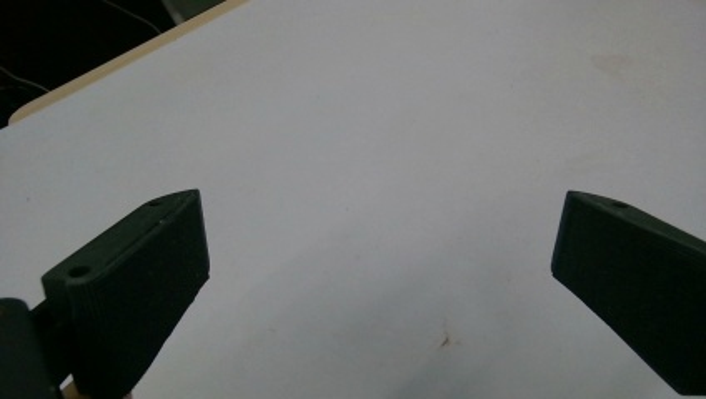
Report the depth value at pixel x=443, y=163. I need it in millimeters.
200
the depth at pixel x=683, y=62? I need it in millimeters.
208
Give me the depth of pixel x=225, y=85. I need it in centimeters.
30.0
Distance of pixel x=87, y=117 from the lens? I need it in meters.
0.316
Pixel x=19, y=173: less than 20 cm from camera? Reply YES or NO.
NO.
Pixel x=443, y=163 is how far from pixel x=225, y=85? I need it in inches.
7.9
